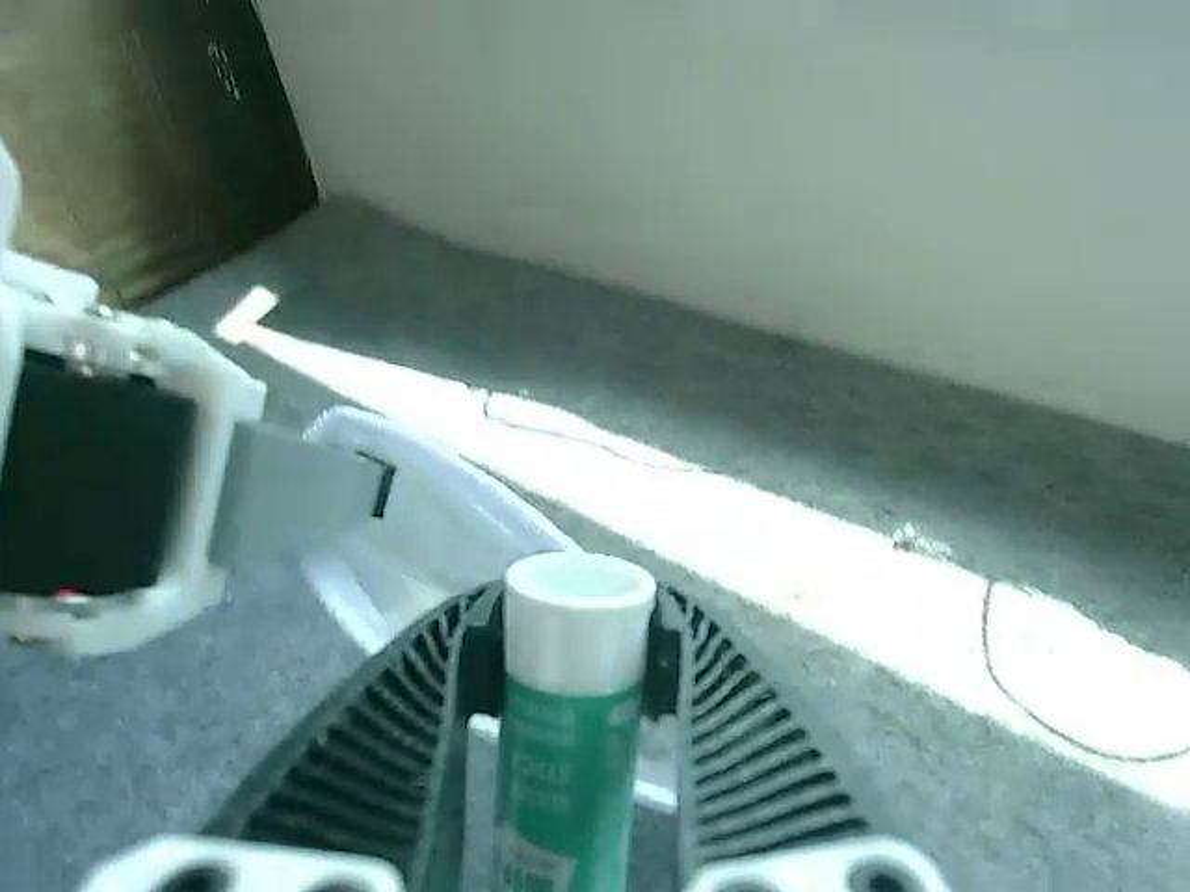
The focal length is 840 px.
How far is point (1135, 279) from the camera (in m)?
0.415
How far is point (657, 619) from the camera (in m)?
0.117
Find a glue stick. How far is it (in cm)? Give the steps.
Pixel: (571, 762)
Endpoints: (500, 718), (638, 723)
Size in the image = √((638 − 500)² + (723 − 718)²) = 138 px
Actual size ≈ 1.9 cm
Depth = focal length × actual size / size in the image = 840 × 1.9 / 138 = 11.6 cm
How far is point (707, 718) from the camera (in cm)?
9.7
